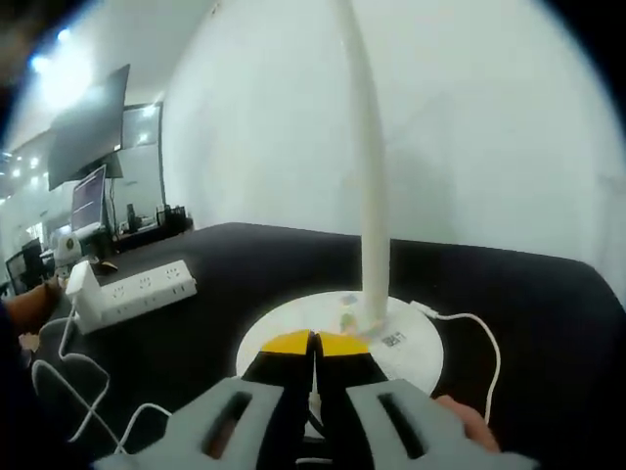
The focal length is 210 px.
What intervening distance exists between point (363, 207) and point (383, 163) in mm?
29

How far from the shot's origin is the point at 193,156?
1092 mm

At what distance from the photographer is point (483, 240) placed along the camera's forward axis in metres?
0.281

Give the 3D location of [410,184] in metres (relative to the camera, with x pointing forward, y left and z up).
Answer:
(0.354, -0.181, 0.099)

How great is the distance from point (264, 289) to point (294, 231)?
1.031 ft

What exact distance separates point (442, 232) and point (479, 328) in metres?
0.251

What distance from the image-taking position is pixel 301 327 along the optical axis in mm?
150

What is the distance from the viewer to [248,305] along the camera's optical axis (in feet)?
0.694

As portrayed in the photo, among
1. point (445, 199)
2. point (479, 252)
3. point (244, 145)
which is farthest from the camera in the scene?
point (244, 145)

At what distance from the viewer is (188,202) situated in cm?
131.9

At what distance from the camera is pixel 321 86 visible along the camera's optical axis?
1.421ft

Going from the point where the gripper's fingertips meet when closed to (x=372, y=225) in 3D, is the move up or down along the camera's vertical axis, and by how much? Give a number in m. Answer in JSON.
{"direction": "up", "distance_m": 0.062}

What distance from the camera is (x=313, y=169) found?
522 millimetres

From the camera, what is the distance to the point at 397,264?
0.908 feet

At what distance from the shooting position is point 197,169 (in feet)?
3.512

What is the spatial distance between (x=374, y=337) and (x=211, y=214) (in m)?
1.111

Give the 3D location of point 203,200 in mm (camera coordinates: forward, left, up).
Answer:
(1076, 649, 216)

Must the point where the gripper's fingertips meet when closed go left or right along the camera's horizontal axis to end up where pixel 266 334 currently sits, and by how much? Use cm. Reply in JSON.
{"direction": "left", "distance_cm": 4.9}

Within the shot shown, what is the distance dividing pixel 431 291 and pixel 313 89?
535 mm

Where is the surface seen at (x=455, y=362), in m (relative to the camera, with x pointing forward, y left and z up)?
(0.099, -0.098, -0.088)

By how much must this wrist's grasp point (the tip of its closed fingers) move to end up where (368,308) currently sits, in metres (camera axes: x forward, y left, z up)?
(0.007, -0.026, 0.005)

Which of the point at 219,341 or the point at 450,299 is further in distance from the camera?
the point at 450,299

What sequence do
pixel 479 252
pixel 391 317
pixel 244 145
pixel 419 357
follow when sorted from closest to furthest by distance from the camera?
pixel 419 357
pixel 391 317
pixel 479 252
pixel 244 145

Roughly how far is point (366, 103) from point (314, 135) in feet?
1.427

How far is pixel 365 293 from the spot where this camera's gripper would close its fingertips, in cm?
2.9

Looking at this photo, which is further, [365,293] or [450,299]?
[450,299]

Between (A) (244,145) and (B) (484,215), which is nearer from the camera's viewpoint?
(B) (484,215)
